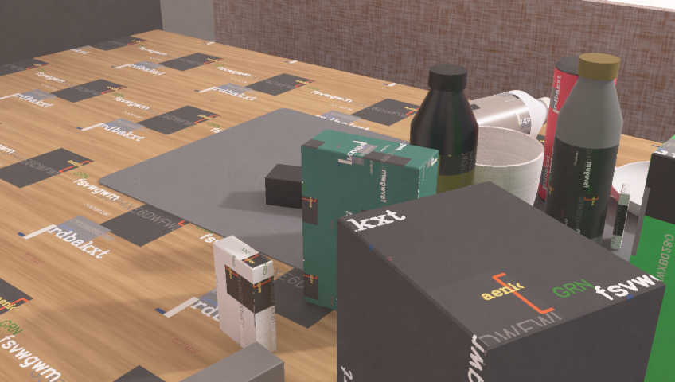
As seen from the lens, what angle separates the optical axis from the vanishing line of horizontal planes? 26°
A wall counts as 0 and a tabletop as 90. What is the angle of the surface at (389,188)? 0°
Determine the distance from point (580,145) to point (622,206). 0.072 metres
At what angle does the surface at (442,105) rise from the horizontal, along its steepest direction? 64°
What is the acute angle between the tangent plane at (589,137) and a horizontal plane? 90°
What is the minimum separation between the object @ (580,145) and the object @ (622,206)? 0.007 metres
